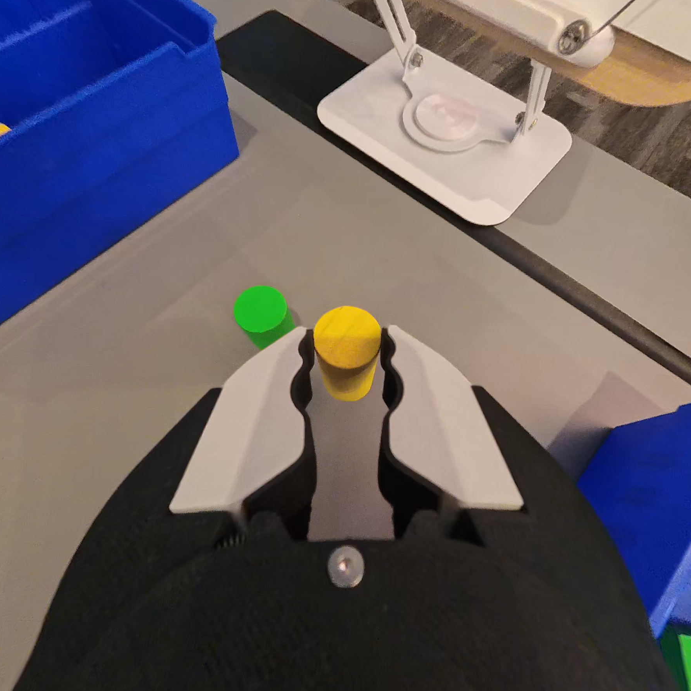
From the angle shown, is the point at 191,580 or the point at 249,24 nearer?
the point at 191,580

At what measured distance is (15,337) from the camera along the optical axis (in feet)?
0.801

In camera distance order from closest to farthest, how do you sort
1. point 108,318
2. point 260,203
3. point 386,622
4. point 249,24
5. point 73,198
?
point 386,622 → point 73,198 → point 108,318 → point 260,203 → point 249,24

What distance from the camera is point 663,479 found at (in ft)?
0.472

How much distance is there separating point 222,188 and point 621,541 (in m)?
0.368

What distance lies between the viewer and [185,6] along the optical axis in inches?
8.70

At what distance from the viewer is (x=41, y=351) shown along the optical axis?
0.789 ft

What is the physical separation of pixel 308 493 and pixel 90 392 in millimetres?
233

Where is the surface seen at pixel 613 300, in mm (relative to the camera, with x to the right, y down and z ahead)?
(223, -38, 256)

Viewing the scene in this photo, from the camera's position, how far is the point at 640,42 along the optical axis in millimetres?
145

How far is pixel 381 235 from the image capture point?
27.8 cm

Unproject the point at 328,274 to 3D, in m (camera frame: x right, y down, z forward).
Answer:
(-0.014, -0.060, 0.264)

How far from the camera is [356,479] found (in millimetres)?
211

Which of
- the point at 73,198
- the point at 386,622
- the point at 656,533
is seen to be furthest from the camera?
the point at 73,198

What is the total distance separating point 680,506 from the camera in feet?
0.412

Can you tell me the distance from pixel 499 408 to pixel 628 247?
30.0 cm

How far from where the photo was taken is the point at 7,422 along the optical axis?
223mm

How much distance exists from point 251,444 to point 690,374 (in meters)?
0.329

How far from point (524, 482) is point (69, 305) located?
324 millimetres

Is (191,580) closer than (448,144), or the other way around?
(191,580)

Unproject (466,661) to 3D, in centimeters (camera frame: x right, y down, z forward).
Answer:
(1.6, 4.1, 4.0)

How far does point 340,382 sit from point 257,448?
8.4 centimetres
